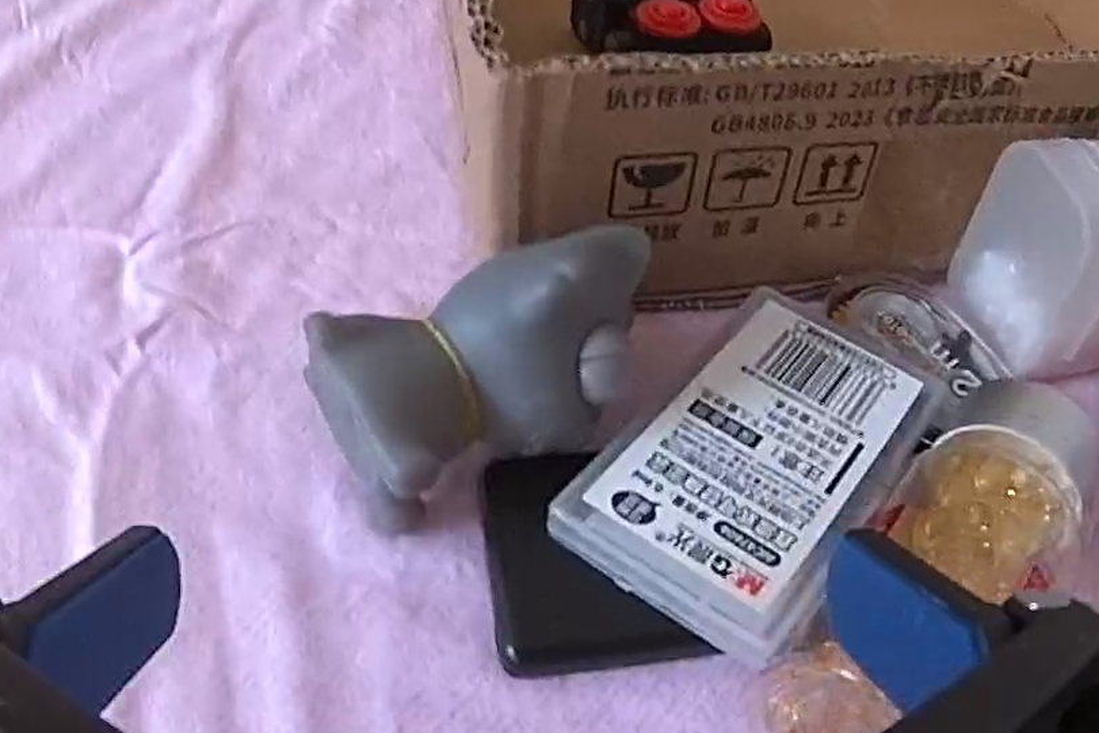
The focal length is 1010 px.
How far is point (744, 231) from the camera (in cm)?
25.1
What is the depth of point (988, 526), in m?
0.191
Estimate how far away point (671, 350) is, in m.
0.259
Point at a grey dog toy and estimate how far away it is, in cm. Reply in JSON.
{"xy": [511, 369], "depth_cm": 20.5}
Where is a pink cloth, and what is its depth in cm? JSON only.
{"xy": [187, 130], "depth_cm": 31.6}
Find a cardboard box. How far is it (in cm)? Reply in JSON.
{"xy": [947, 2], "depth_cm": 37.8}
